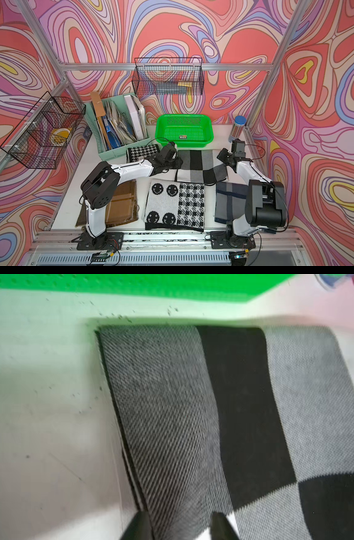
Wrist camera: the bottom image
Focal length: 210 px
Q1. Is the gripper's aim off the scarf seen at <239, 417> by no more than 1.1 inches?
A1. No

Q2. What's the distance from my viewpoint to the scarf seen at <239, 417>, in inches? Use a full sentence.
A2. The scarf seen at <239, 417> is at a depth of 6.8 inches.

